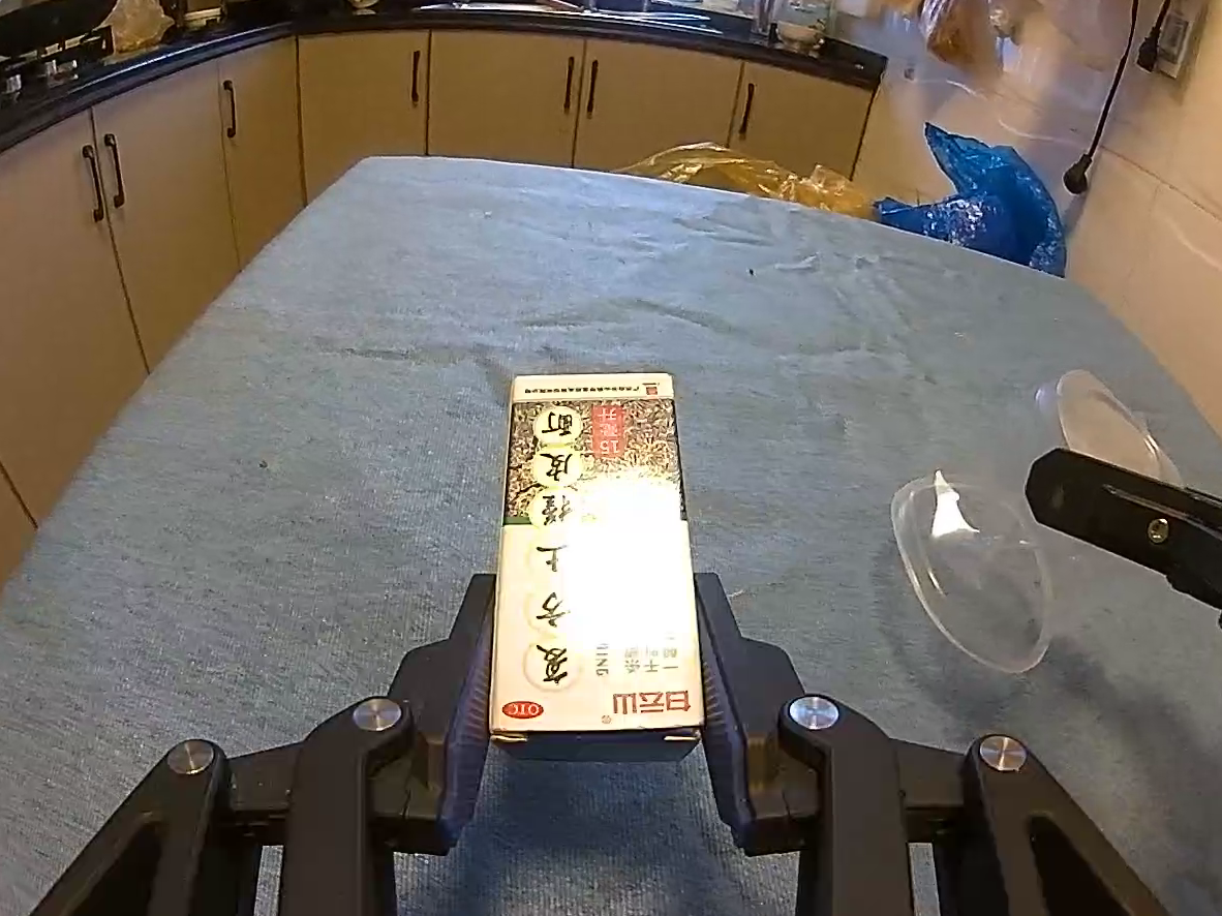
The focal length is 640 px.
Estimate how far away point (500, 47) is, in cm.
127.1
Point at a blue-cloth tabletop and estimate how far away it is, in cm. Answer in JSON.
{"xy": [353, 444], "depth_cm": 21.6}
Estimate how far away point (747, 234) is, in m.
0.418
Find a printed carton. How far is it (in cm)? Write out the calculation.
Location: (596, 557)
Opposite edges: (497, 556), (690, 559)
Size in pixels = √((690 − 497)² + (559 − 556)²) = 193 px
True size ≈ 3.5 cm
Distance from the camera = focal length × true size ÷ size in pixels = 640 × 3.5 ÷ 193 = 11.6 cm
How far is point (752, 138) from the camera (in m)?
1.384
